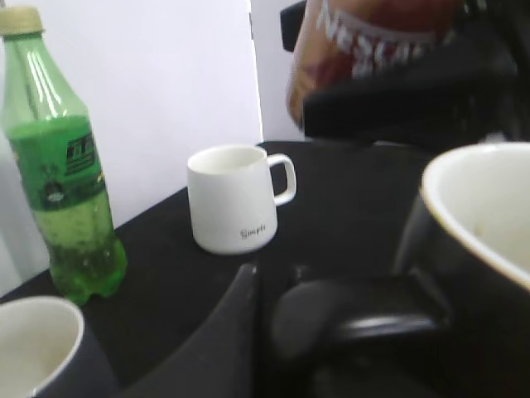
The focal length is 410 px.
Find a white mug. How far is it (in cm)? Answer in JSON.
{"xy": [237, 199], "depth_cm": 39.4}
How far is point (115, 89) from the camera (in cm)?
47.7
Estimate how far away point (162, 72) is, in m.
0.541
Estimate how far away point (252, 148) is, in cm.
44.5
